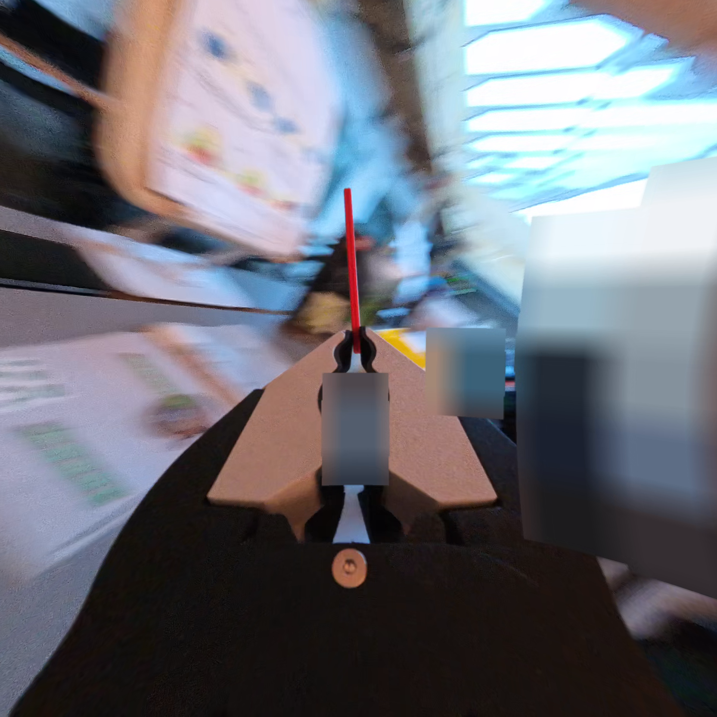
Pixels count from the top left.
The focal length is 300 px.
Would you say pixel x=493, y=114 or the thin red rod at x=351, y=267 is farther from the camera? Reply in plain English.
Between pixel x=493, y=114 and the thin red rod at x=351, y=267, the greater distance from the camera belongs to pixel x=493, y=114.
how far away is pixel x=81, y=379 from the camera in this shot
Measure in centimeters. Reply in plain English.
The camera sees pixel x=81, y=379 at a depth of 26.9cm.
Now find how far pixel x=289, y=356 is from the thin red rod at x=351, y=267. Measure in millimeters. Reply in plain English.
Taking depth into account, the thin red rod at x=351, y=267 and pixel x=289, y=356 are 434mm apart.
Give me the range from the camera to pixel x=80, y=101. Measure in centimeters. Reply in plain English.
Pixel x=80, y=101 is at a depth of 112.4cm.
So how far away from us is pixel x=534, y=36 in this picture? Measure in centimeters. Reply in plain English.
From where the picture was taken, pixel x=534, y=36 is about 320.6cm away.
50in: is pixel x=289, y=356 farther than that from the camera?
No.
